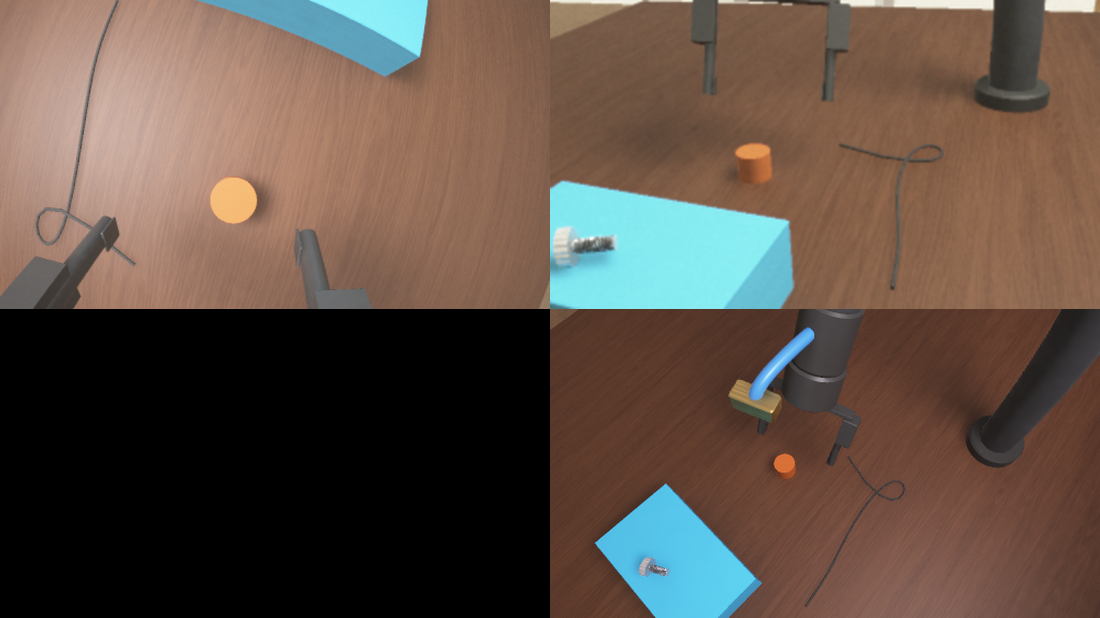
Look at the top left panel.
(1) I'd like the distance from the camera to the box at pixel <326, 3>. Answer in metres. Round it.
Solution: 0.18 metres
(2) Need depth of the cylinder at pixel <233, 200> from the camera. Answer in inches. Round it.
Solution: 8 inches
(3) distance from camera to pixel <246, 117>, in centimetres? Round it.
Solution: 22 centimetres
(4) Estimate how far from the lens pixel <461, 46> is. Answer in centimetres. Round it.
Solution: 26 centimetres
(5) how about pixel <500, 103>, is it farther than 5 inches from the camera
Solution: yes
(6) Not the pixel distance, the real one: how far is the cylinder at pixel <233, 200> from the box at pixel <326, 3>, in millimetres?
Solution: 153 millimetres
